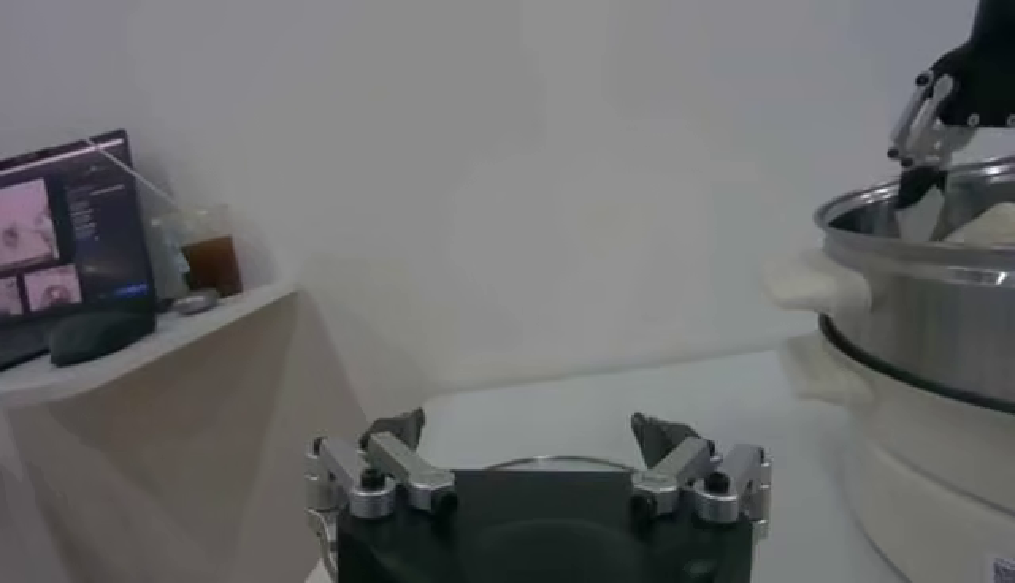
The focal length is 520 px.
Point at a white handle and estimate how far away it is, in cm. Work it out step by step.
Position in the image: (809, 284)
Endpoints: (765, 274), (867, 287)
Size in pixels = sqrt((867 - 765)**2 + (287 - 274)**2) = 103 px
True size ~ 5.7 cm
Distance from the camera = focal length * true size / size in pixels = 520 * 5.7 / 103 = 28.8 cm
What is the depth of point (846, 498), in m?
0.393
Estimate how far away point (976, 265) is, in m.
0.220
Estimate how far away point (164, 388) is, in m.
0.863
